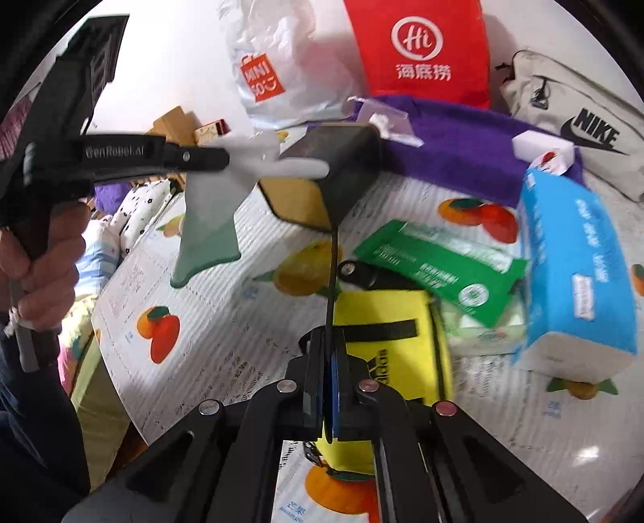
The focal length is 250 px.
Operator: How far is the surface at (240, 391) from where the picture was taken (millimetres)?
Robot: The camera is 155 mm from the surface at (240, 391).
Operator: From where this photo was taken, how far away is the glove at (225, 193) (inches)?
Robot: Roughly 7 in.
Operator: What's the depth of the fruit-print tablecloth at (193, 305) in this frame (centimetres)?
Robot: About 21 cm from the camera.
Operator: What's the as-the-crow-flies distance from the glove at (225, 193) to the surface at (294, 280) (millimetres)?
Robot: Estimated: 89 mm.
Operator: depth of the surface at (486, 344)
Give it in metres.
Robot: It's about 0.12 m away.
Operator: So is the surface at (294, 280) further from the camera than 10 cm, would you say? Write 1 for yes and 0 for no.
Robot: 1
